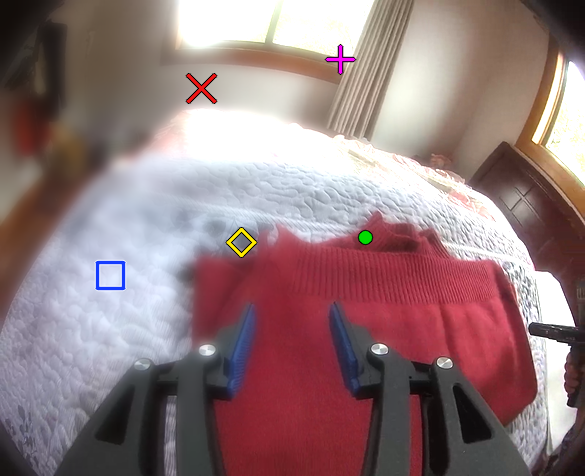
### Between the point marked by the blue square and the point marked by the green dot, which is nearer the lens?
The point marked by the blue square.

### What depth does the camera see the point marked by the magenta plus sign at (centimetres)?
118.4 centimeters.

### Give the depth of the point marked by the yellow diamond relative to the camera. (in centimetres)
25.8 centimeters.

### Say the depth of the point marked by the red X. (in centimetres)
129.0 centimeters.

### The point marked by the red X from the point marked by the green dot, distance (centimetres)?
176.6 centimeters.

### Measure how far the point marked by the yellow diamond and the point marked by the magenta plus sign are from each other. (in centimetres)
171.4 centimeters.

